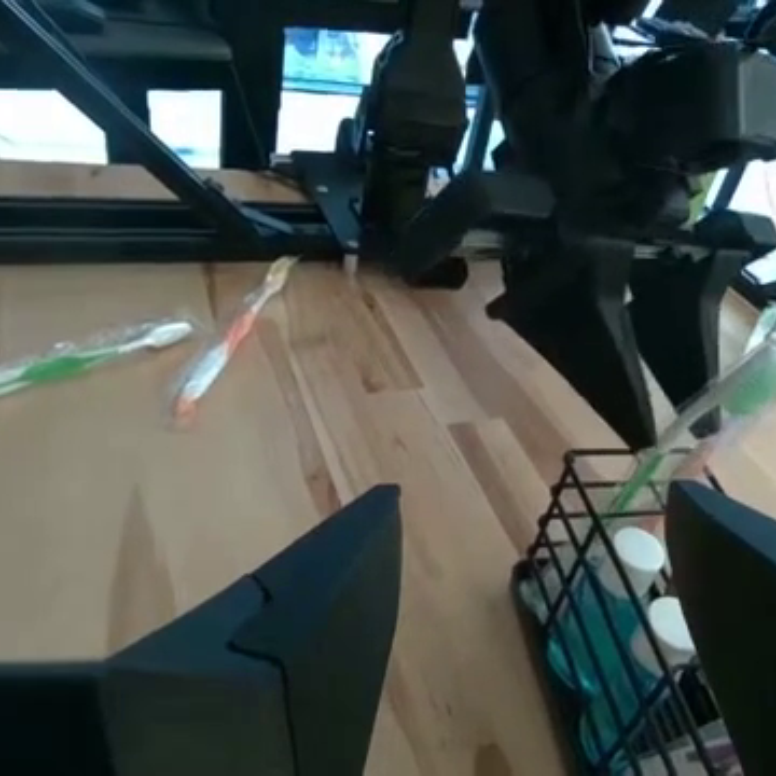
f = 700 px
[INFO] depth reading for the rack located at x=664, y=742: 25.8 centimeters
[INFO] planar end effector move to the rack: Right by 5.8 centimeters, down by 15.9 centimeters
